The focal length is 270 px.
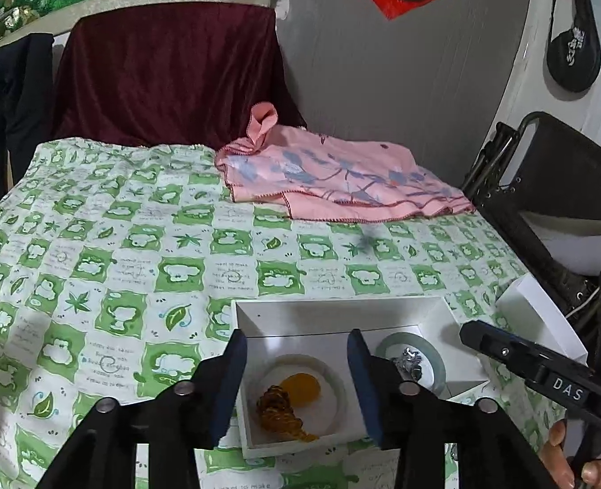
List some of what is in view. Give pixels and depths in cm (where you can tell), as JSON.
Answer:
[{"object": "pink cloth", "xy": [341, 183], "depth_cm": 43.2}, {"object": "amber bead bracelet", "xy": [281, 412]}, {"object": "pale bangle", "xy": [337, 394]}, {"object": "white box", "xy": [332, 308], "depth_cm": 19.6}]

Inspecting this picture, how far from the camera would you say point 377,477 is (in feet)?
0.421

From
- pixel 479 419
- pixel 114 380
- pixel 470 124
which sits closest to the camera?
pixel 479 419

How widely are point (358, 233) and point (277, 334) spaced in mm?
196

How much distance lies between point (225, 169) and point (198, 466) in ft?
1.152

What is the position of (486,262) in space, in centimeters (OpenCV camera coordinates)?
(31.7, 2.4, 39.0)

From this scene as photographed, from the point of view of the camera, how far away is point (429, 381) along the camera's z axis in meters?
0.196

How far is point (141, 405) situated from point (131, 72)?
0.530 m

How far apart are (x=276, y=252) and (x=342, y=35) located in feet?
2.022

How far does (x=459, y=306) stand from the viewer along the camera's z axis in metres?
0.286

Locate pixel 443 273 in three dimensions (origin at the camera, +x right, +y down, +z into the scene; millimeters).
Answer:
(193, 35, 332)

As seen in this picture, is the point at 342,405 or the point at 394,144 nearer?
the point at 342,405

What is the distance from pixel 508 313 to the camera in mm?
290

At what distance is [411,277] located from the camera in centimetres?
30.8

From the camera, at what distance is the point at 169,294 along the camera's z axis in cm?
21.0

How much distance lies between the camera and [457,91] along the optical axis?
25.58 inches

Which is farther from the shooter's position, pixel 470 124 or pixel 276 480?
pixel 470 124

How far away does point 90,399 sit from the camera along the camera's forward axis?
12.0 centimetres
